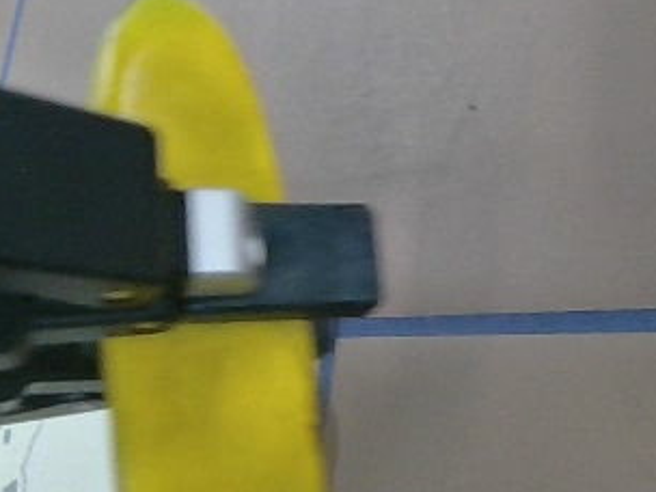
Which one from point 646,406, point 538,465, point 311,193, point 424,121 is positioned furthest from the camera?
point 311,193

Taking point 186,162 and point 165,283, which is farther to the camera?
point 186,162

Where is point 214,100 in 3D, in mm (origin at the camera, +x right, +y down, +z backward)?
(-19, -25, -175)

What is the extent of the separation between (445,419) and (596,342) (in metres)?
0.085

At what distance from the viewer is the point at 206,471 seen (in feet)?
0.583

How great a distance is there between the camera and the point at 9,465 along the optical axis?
696 millimetres

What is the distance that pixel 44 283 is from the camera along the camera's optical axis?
0.139 meters

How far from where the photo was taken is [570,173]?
0.440m

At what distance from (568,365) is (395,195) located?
0.140 metres

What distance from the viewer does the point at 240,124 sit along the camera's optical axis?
0.175 m

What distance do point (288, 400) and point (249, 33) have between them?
0.484 metres

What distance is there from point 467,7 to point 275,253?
1.238ft

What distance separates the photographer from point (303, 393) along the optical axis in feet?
0.586

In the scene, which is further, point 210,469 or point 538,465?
point 538,465

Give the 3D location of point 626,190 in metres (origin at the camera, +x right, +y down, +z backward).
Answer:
(0.128, -0.024, -0.418)

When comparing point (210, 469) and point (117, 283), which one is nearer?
point (117, 283)

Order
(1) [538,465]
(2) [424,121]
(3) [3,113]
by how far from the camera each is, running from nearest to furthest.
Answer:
(3) [3,113]
(1) [538,465]
(2) [424,121]

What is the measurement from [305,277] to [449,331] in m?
0.313

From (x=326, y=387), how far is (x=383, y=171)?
115 millimetres

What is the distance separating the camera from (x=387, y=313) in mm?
497

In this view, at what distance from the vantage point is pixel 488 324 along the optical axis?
1.485 feet

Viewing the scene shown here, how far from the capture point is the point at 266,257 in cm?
16.0

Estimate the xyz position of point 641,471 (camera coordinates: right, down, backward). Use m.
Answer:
(0.124, 0.090, -0.383)
